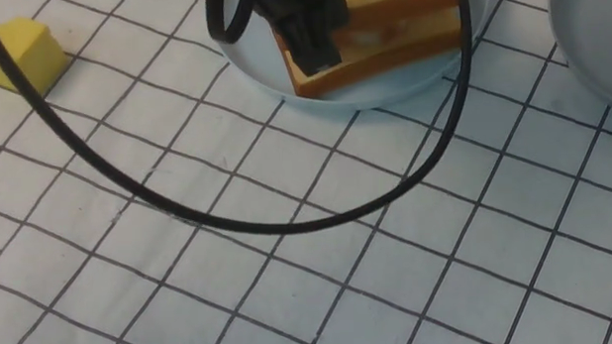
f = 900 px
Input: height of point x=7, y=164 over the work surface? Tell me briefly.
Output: Its height is 0.0 cm.
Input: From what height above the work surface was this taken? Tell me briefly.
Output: The camera is at 45.3 cm.
